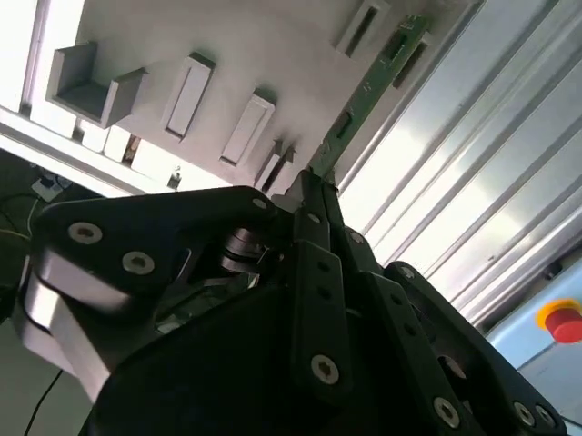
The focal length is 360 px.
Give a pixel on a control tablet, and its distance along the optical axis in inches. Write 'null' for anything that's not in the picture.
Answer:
null
